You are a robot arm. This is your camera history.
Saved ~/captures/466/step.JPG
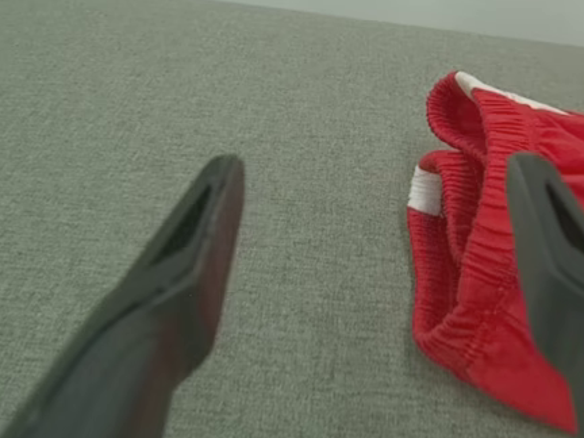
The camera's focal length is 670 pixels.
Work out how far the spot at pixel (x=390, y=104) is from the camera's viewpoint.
319 millimeters
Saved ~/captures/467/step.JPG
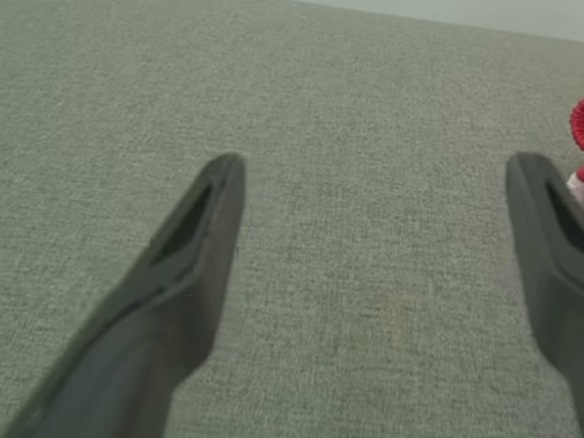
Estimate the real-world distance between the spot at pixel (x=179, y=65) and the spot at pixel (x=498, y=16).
363 millimeters
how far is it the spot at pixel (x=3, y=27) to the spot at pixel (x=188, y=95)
137 millimeters
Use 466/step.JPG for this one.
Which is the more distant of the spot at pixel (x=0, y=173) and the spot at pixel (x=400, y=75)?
the spot at pixel (x=400, y=75)
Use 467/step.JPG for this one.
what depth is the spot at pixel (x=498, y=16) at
578 millimeters
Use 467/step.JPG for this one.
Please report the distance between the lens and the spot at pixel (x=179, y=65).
335 millimeters
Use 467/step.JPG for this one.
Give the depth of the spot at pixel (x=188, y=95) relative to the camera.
311 millimeters
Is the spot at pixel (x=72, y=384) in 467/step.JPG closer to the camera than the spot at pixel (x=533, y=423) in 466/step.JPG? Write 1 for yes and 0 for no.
1
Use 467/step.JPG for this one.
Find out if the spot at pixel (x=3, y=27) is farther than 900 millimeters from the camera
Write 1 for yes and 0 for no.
0
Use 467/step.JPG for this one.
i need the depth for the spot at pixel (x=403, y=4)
581 millimeters
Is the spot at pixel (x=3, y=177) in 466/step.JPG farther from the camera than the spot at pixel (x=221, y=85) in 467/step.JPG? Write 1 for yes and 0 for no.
0
